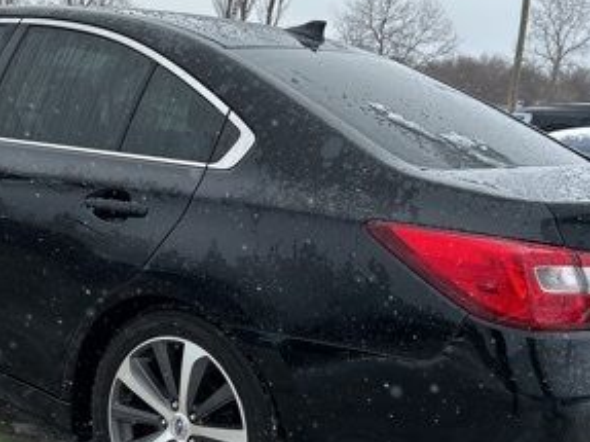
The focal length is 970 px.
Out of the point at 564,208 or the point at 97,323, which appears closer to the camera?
the point at 564,208

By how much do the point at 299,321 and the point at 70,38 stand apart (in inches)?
57.2

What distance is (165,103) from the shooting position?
3.06 meters

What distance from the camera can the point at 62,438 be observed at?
362 cm

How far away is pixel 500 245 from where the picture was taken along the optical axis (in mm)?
2456

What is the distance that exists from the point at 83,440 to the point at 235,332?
894mm

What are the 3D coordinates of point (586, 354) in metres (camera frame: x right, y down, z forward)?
(0.71, 0.33, 2.49)

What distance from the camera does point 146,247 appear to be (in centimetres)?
287

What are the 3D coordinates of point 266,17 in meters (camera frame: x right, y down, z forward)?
(-0.78, -5.37, 25.63)

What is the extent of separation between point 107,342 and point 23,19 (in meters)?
1.33

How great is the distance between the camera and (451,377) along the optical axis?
2454mm

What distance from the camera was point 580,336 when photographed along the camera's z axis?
2480mm

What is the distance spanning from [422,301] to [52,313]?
1.27 meters

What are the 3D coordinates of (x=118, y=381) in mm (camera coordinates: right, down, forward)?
(-552, 502, 2974)

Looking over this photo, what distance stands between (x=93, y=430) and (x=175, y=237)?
2.47ft

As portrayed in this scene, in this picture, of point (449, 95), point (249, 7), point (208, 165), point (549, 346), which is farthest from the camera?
point (249, 7)

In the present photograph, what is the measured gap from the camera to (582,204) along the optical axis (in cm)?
257

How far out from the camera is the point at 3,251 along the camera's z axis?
320cm

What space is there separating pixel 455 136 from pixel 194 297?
41.1 inches

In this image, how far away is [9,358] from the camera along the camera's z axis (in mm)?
3237

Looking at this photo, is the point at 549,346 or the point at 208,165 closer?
the point at 549,346

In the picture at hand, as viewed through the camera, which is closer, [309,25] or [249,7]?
[309,25]

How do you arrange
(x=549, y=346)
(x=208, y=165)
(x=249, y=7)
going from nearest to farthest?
(x=549, y=346), (x=208, y=165), (x=249, y=7)
